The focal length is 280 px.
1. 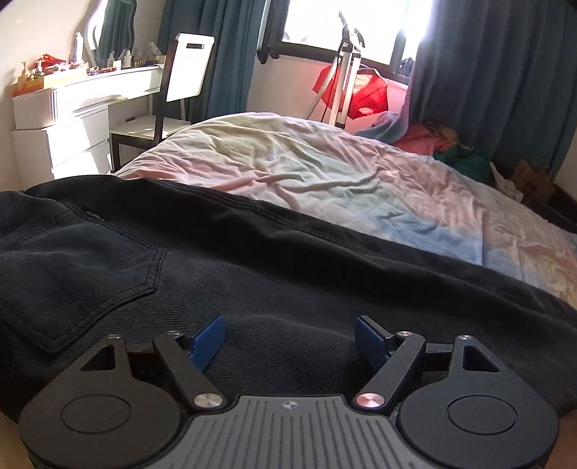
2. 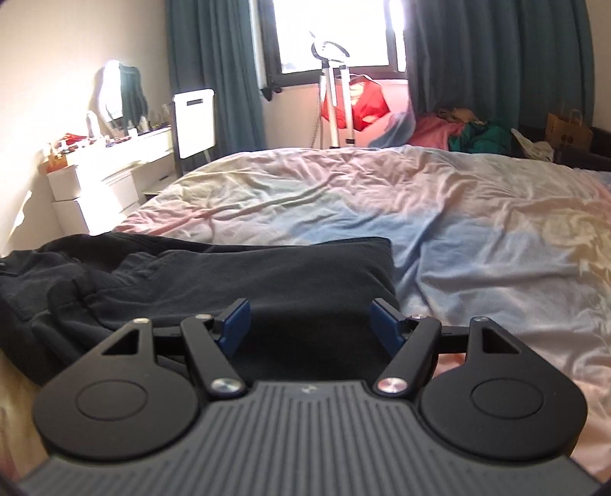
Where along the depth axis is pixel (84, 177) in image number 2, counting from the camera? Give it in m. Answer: About 1.00 metres.
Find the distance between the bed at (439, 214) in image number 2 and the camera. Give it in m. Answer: It's roughly 0.43 metres from the lens.
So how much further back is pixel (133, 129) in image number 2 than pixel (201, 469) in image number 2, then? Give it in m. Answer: Approximately 1.32 metres.
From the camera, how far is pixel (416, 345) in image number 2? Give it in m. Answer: I'd estimate 0.08 metres.
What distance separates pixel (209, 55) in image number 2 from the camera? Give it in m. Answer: Estimated at 1.70 metres.
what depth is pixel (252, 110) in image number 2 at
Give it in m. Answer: Somewhere near 1.83 metres.
